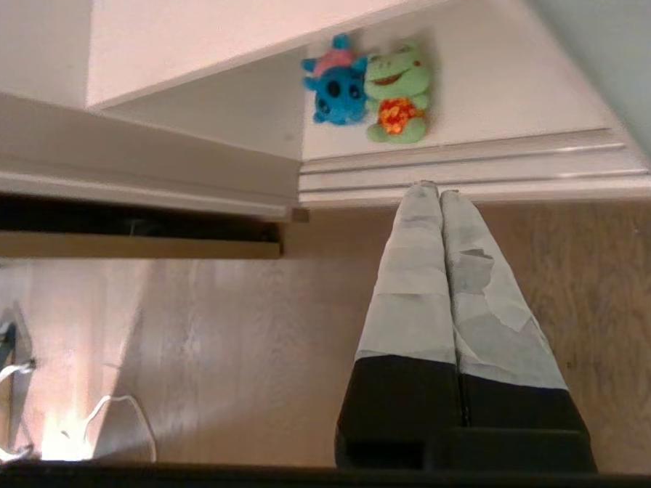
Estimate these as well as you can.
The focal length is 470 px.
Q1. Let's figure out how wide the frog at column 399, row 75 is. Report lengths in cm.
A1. Around 11.7 cm, I'd say.

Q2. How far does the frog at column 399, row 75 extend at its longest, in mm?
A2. Best guess, 172 mm.

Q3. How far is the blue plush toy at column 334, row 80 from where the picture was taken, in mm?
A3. Depth: 929 mm.

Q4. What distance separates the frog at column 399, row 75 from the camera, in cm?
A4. 85.3 cm or so.

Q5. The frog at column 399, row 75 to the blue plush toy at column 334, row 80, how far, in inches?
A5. Roughly 5.9 in in a straight line.

